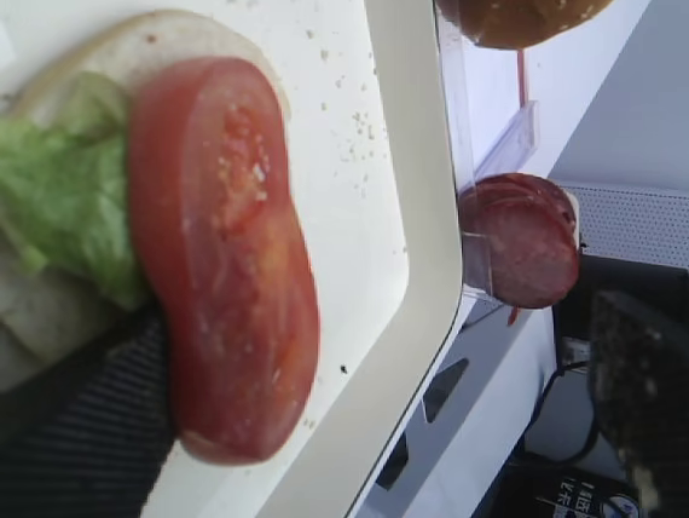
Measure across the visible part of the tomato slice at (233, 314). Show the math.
Physical size ≈ 8.3 cm
Endpoints: (185, 62), (261, 460)
Apparent size = √((261 − 185)² + (460 − 62)²) = 405 px
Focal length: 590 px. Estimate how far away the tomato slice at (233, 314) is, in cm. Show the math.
Depth = focal length × physical size ÷ apparent size = 590 × 8.3 ÷ 405 = 12.1 cm
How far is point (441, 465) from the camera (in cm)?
46.2
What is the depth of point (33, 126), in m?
0.107
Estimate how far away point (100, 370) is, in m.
0.086
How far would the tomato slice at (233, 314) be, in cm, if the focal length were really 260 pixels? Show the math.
Depth = focal length × physical size ÷ apparent size = 260 × 8.3 ÷ 405 = 5.3 cm
